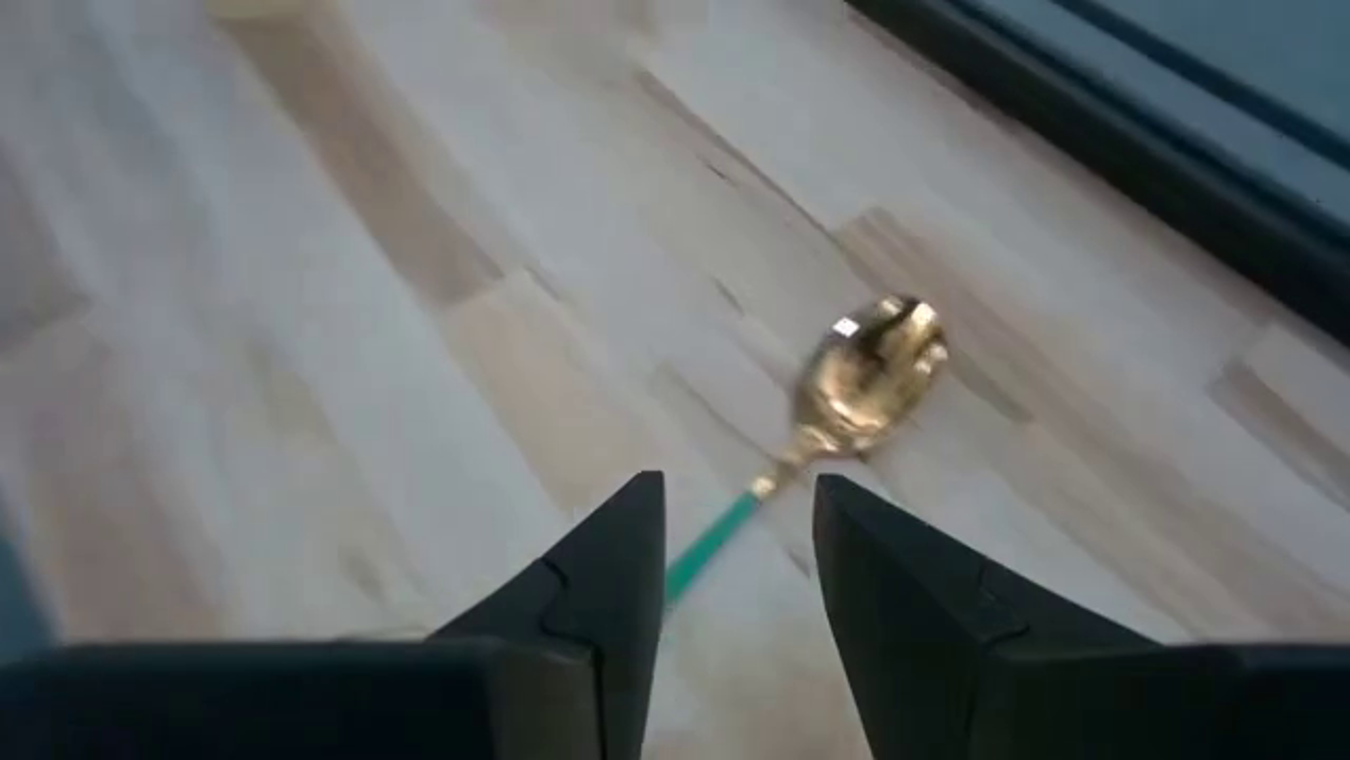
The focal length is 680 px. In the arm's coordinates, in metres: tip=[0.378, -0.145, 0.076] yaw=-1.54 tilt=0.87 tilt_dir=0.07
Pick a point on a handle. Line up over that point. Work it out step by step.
Handle: at (707, 554)
Where the gripper would land: (730, 605)
Gap right in the picture ≈ -0.006 m
Gap up in the picture ≈ 0.014 m
Picture right, in the arm's axes = (cos(yaw), sin(yaw)) = (cos(-1.54), sin(-1.54)) = (0.031, -1.000)
Picture up, in the arm's axes = (-sin(yaw), cos(yaw)) = (1.000, 0.031)
Move = gap right × picture right + gap up × picture up = -0.006 × (0.031, -1.000) + 0.014 × (1.000, 0.031) = (0.014, 0.006) m
New position = tip + move = (0.378, -0.145) + (0.014, 0.006) = (0.392, -0.139) m
Length of the move = √(0.014² + 0.006²) = 0.015 m
Lined up before the move (within 0.02 m)? 0.015 < 0.02, so yes
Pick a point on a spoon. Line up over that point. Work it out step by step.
Spoon: at (870, 368)
Where the gripper would land: (730, 605)
Gap right in the picture ≈ 0.043 m
Gap up in the picture ≈ 0.064 m
Picture right, in the arm's axes = (cos(yaw), sin(yaw)) = (cos(-1.54), sin(-1.54)) = (0.031, -1.000)
Picture up, in the arm's axes = (-sin(yaw), cos(yaw)) = (1.000, 0.031)
Move = gap right × picture right + gap up × picture up = 0.043 × (0.031, -1.000) + 0.064 × (1.000, 0.031) = (0.065, -0.041) m
New position = tip + move = (0.378, -0.145) + (0.065, -0.041) = (0.443, -0.186) m
Length of the move = √(0.065² + (-0.041)²) = 0.077 m
Lined up before the move (within 0.02 m)? 0.077 ≥ 0.02, so no
